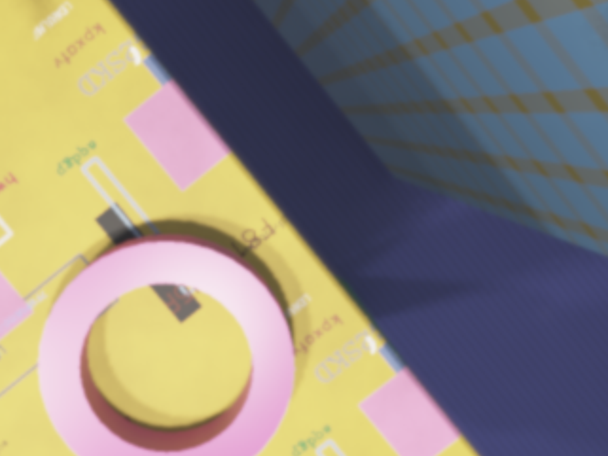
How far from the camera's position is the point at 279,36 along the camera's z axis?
48.28 inches

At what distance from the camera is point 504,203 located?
0.74m

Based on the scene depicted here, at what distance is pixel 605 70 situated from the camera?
1.213 feet

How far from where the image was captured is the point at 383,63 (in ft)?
2.46

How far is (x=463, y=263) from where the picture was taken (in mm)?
1296
